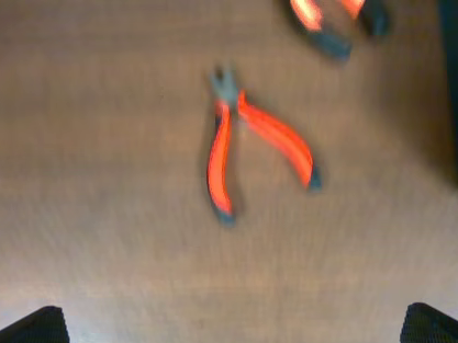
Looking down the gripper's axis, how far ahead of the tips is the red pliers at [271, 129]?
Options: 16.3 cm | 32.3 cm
16.3 cm
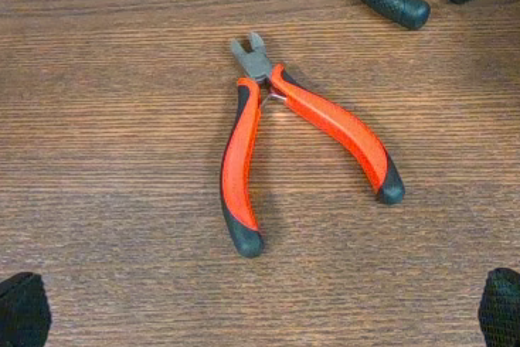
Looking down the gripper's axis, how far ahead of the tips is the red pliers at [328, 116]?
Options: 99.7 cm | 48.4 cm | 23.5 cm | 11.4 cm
11.4 cm
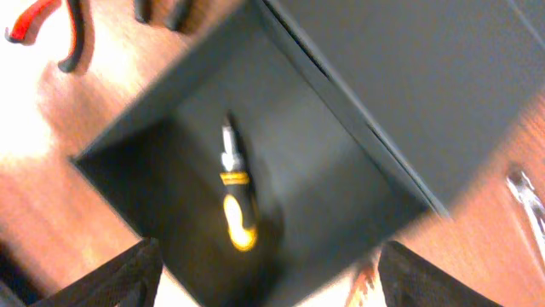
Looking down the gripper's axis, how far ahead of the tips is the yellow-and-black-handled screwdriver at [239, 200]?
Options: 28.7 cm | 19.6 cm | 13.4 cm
13.4 cm
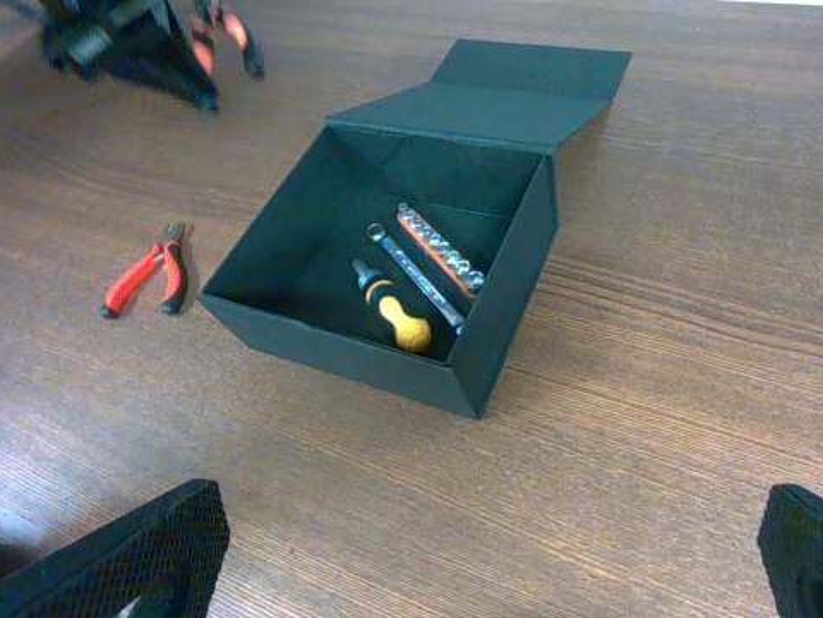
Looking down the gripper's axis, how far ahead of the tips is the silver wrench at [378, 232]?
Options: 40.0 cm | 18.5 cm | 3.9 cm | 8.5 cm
40.0 cm
